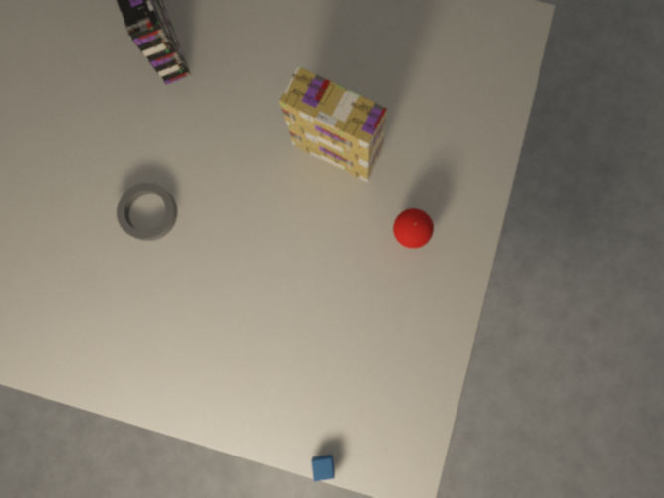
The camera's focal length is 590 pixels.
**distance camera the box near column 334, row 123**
Approximately 35.4 inches.

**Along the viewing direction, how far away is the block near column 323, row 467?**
39.0 inches or so.

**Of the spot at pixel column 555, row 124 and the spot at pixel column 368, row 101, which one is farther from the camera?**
That's the spot at pixel column 555, row 124.

